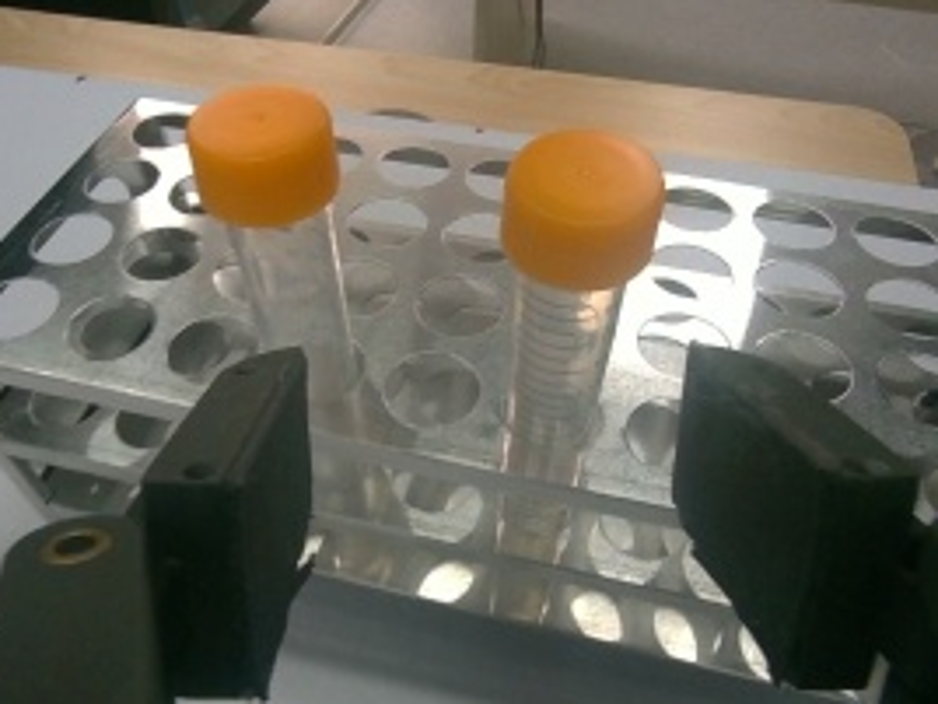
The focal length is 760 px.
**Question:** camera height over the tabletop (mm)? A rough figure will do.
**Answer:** 185 millimeters

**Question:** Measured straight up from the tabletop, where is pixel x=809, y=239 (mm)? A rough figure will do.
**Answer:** 72 millimeters

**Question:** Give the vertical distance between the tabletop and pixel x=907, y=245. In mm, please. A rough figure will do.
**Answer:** 68 millimeters

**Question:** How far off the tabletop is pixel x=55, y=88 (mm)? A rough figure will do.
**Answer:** 0 millimeters

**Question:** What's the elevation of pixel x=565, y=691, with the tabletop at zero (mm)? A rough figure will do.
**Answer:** 0 millimeters

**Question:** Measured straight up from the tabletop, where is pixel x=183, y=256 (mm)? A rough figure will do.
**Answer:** 73 millimeters

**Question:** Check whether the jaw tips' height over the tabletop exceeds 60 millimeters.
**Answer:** yes

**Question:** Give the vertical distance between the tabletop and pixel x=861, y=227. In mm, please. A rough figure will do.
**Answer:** 70 millimeters

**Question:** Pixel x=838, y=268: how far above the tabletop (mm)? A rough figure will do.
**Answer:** 73 millimeters

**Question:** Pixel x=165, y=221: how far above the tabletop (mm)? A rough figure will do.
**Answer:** 75 millimeters

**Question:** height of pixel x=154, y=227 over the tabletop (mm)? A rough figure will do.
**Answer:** 75 millimeters

